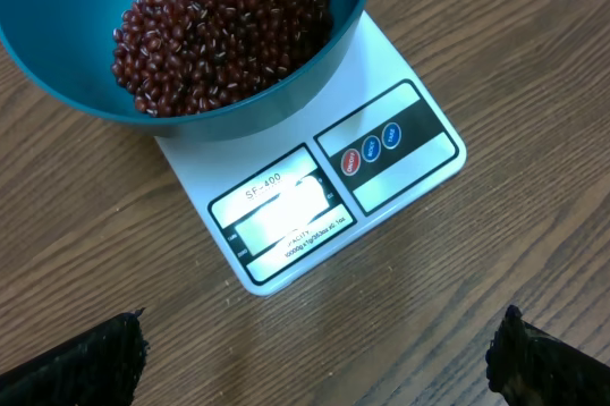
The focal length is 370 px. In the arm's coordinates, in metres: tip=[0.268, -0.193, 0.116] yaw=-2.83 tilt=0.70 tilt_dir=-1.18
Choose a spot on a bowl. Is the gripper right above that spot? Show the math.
Bowl: at (54, 33)
Going straight down, the gripper lands at: (336, 313)
Gap right in the picture ≈ -0.133 m
Gap up in the picture ≈ 0.130 m
Picture right, in the arm's axes = (cos(yaw), sin(yaw)) = (cos(-2.83), sin(-2.83)) = (-0.952, -0.307)
Picture up, in the arm's axes = (-sin(yaw), cos(yaw)) = (0.307, -0.952)
Move = gap right × picture right + gap up × picture up = -0.133 × (-0.952, -0.307) + 0.130 × (0.307, -0.952) = (0.167, -0.083) m
Target = tip + move = (0.268, -0.193) + (0.167, -0.083) = (0.435, -0.276) m
Distance to move = √(0.167² + (-0.083)²) = 0.186 m
Lined up (within 0.02 m)? 0.186 ≥ 0.02, so no
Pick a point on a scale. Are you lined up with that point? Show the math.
Scale: at (294, 186)
Going straight down, the gripper lands at: (336, 313)
Gap right in the picture ≈ -0.023 m
Gap up in the picture ≈ 0.071 m
Picture right, in the arm's axes = (cos(yaw), sin(yaw)) = (cos(-2.83), sin(-2.83)) = (-0.952, -0.307)
Picture up, in the arm's axes = (-sin(yaw), cos(yaw)) = (0.307, -0.952)
Move = gap right × picture right + gap up × picture up = -0.023 × (-0.952, -0.307) + 0.071 × (0.307, -0.952) = (0.044, -0.061) m
Target = tip + move = (0.268, -0.193) + (0.044, -0.061) = (0.312, -0.254) m
Distance to move = √(0.044² + (-0.061)²) = 0.075 m
Lined up (within 0.02 m)? 0.075 ≥ 0.02, so no
